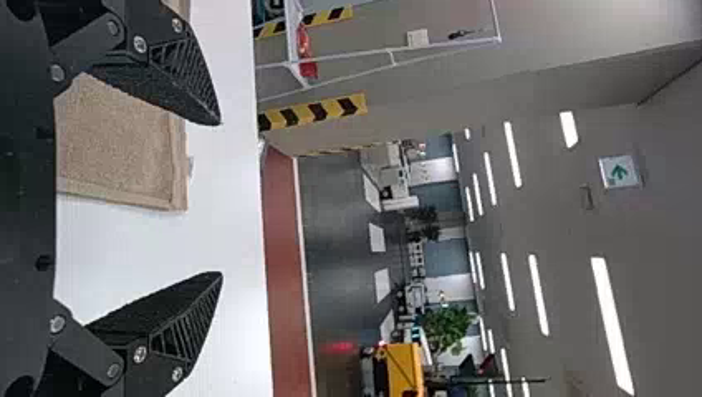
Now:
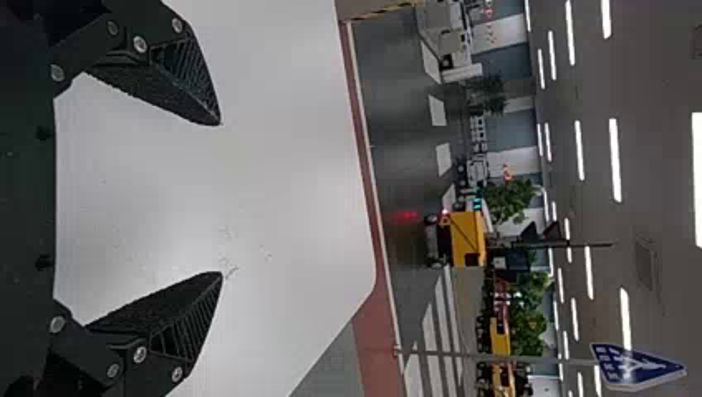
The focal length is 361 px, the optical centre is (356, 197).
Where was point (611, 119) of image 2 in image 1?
[531, 256]
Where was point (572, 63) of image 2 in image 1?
[494, 204]
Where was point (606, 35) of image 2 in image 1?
[518, 185]
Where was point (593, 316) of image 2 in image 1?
out of view
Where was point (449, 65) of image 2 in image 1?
[388, 195]
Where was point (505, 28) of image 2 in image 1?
[437, 168]
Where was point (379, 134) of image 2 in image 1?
[318, 260]
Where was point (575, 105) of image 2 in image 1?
[500, 239]
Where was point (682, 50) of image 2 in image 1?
[575, 204]
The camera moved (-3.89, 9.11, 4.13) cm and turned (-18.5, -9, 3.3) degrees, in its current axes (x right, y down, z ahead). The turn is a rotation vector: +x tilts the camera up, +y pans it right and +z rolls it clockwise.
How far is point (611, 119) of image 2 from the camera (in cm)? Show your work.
In image 1: (531, 256)
Lens distortion: small
With the camera's turn undone = (531, 256) rotated by (18.5, 9, -3.3) degrees = (609, 125)
Parallax in y = 125 - 119 = 6 px, too small to triangulate
Depth ~ 530.9 cm
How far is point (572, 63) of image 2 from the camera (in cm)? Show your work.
In image 1: (494, 204)
Lens distortion: small
With the camera's turn undone = (494, 204) rotated by (18.5, 9, -3.3) degrees = (571, 68)
Parallax in y = 68 - 63 = 5 px, too small to triangulate
Depth ~ 740.9 cm
